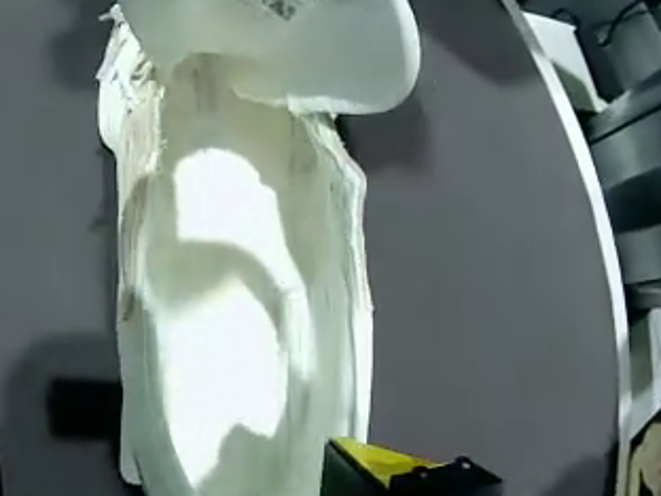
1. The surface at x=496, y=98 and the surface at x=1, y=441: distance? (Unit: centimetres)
39.2
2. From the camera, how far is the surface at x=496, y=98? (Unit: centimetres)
32.3
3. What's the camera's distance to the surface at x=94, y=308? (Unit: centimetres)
18.7
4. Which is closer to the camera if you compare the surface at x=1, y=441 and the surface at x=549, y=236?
surface at x=1, y=441
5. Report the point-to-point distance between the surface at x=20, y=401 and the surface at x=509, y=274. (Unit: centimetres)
29.8
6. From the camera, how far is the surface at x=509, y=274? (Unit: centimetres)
28.7
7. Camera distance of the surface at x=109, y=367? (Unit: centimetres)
18.4
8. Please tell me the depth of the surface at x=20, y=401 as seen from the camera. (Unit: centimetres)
16.4
